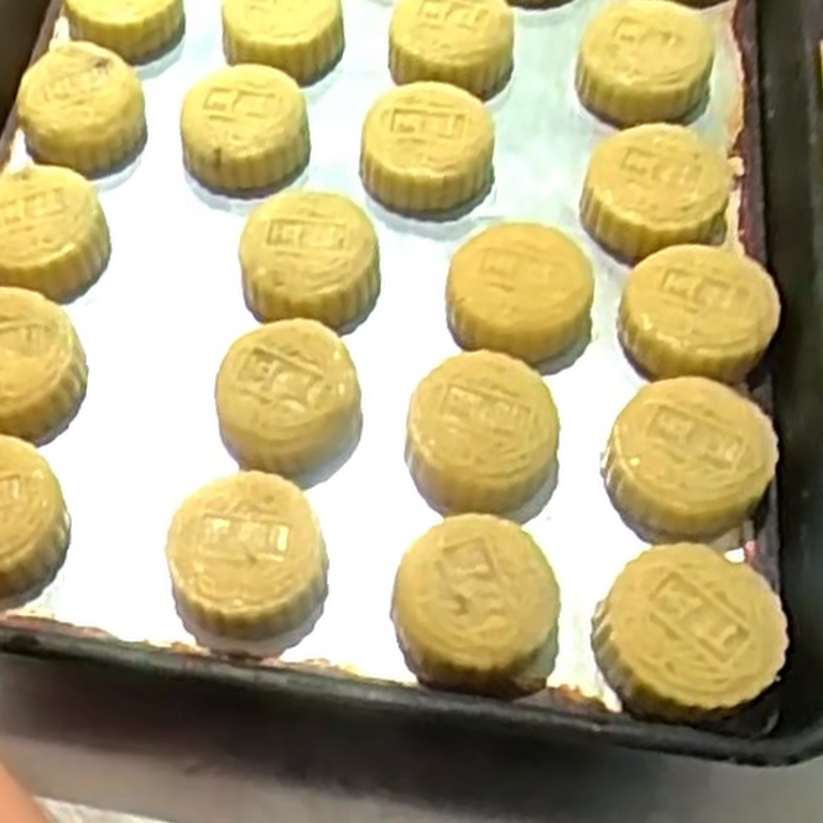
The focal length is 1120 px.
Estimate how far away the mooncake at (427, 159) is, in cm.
53.7
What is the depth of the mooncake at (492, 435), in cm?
45.9
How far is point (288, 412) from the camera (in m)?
0.456
